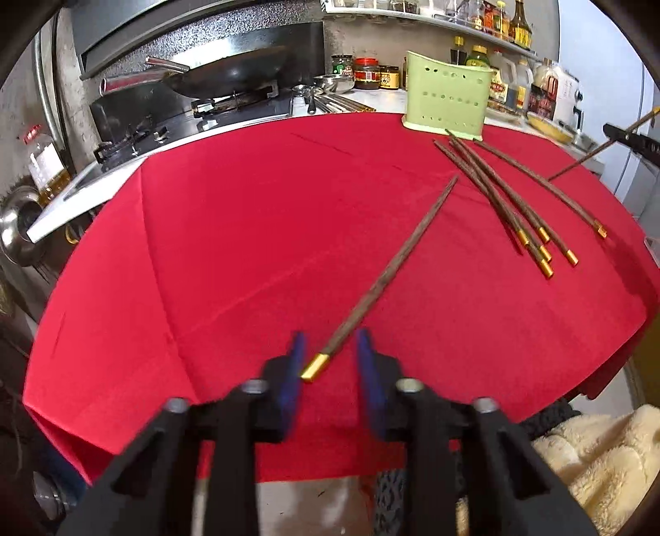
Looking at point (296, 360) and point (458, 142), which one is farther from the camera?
point (458, 142)

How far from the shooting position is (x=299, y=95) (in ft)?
1.93

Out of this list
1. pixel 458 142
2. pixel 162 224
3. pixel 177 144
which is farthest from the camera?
pixel 177 144

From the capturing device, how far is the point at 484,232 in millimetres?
184

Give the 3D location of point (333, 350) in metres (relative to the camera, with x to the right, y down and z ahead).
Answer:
(0.002, 0.038, 0.128)

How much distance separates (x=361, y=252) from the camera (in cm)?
17.4

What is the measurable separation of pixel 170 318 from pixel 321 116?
0.42 meters

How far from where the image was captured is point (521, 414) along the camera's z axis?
94 mm

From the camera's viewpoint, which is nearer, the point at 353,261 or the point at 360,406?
the point at 360,406

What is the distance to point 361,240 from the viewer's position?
18.3 cm

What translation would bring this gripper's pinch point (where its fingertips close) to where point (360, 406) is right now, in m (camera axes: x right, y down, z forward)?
(0.015, 0.027, -0.020)

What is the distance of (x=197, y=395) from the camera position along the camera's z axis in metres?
0.11

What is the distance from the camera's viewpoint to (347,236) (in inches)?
7.32

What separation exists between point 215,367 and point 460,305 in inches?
5.90

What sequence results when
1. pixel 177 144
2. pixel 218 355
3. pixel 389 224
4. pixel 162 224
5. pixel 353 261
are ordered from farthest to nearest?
1. pixel 177 144
2. pixel 162 224
3. pixel 389 224
4. pixel 353 261
5. pixel 218 355

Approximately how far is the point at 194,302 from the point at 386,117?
43.7 cm

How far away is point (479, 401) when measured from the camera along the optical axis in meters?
0.07

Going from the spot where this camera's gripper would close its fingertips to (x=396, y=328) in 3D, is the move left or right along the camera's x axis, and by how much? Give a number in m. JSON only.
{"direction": "right", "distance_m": 0.038}

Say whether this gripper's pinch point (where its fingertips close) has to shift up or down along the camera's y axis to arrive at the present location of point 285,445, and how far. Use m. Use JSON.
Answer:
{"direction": "down", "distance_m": 0.044}

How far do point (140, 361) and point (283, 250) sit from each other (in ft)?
0.42

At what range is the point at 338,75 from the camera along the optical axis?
0.60 meters

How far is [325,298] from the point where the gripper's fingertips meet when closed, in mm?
31

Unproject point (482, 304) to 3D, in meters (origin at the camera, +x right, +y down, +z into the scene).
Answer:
(0.098, 0.017, 0.142)

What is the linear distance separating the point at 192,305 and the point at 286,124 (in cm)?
36.4

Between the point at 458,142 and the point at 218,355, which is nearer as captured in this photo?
the point at 218,355

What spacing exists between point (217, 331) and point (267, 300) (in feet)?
0.12

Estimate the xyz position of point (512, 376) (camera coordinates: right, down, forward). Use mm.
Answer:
(105, 57, 110)
